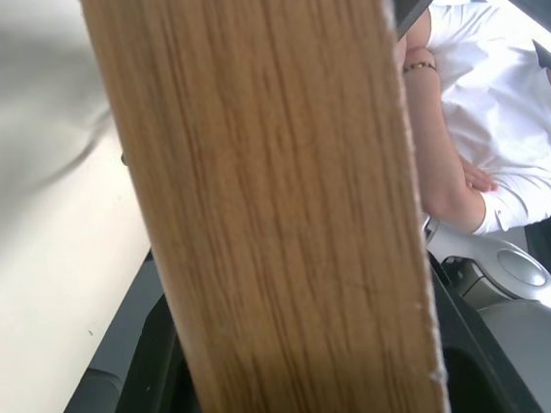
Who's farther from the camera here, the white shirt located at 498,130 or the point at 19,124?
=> The white shirt located at 498,130.
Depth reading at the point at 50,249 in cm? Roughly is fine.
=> 19 centimeters.
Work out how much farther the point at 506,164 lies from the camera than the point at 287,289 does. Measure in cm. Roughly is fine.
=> 76 centimeters.
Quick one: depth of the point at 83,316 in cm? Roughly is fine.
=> 20 centimeters.
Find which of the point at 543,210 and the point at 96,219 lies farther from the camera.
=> The point at 543,210.
